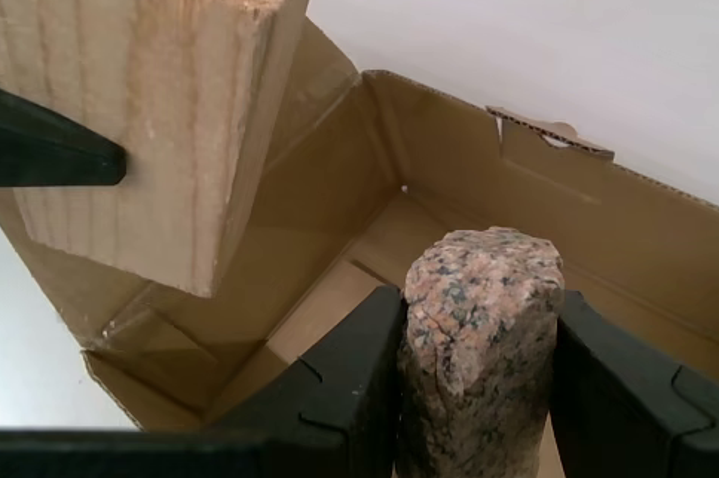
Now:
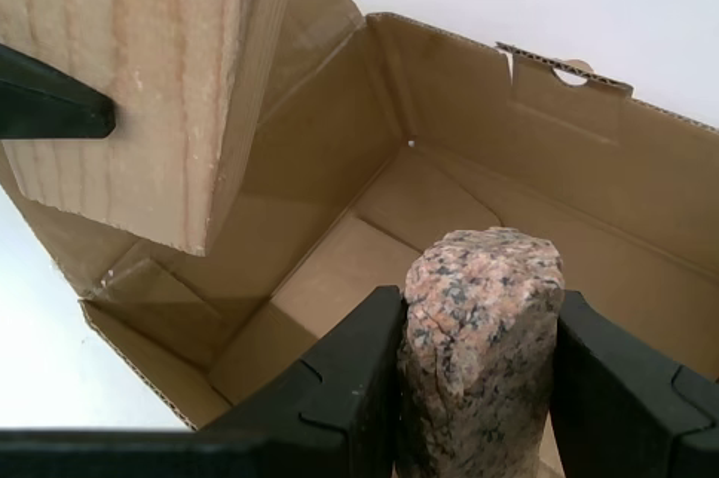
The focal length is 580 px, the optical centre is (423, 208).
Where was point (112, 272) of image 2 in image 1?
[113, 323]
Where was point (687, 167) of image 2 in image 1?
[665, 227]
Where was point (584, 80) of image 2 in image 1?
[568, 145]
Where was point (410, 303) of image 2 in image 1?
on the gripper
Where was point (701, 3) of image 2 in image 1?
[684, 57]
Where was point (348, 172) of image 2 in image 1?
[343, 219]
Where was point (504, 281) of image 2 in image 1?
moved
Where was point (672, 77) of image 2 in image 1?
[656, 129]
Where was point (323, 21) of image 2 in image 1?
[321, 80]
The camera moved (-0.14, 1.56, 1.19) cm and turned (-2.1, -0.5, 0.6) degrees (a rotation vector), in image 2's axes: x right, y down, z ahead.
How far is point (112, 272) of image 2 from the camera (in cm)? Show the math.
In image 1: (113, 323)
Lens distortion: small
With the camera's turn undone = (113, 323) rotated by (2.1, 0.5, -0.6) degrees = (123, 304)
Shift in y = 304 − 272 = 32 px
Pixels from centre = 304 − 208 = 96 px
Depth = (focal length × move down − pixels from centre × move ahead) / shift = (580 × 1.56 − 96 × 1.19) / 32 = (904.8 − 114.24) / 32 = 790.56 / 32 = 24.7 cm
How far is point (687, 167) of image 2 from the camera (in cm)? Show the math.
In image 1: (665, 227)
Lens distortion: small
With the camera's turn undone = (665, 227) rotated by (2.1, 0.5, -0.6) degrees = (671, 203)
Shift in y = 203 − 167 = 36 px
Pixels from centre = 203 − 208 = -5 px
Depth = (focal length × move down − pixels from centre × move ahead) / shift = (580 × 1.56 − (-5) × 1.19) / 36 = (904.8 − (-5.95)) / 36 = 910.75 / 36 = 25.3 cm
